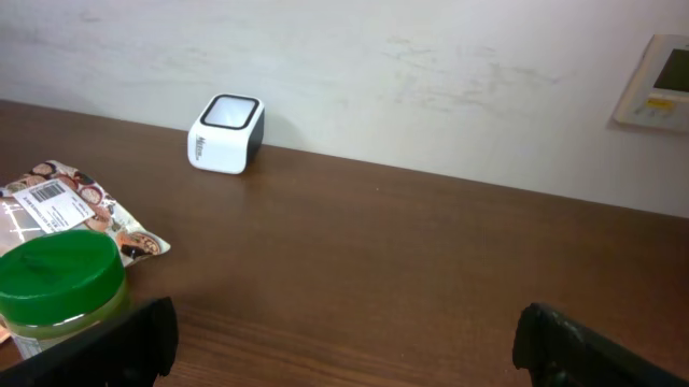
Prompt: Relative to the ribbed green lid, is a rightward gripper move in the camera view a move toward or away from it?
A. away from
B. toward
Response: A. away from

Prompt: Is the pixel column number of the ribbed green lid higher than that of the image's centre column?
A. yes
B. no
Response: B. no

